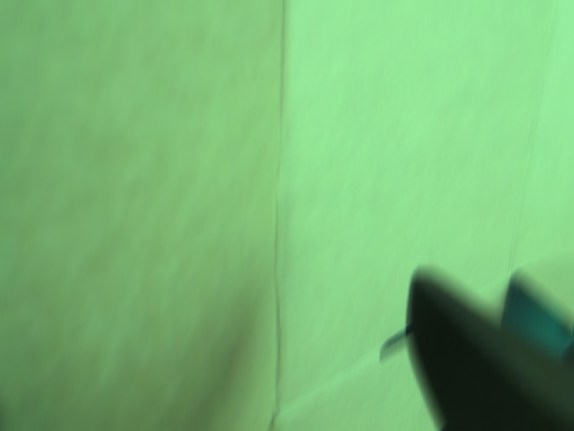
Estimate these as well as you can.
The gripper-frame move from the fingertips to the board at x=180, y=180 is 3.0 cm left, 3.2 cm up and 1.5 cm forward.
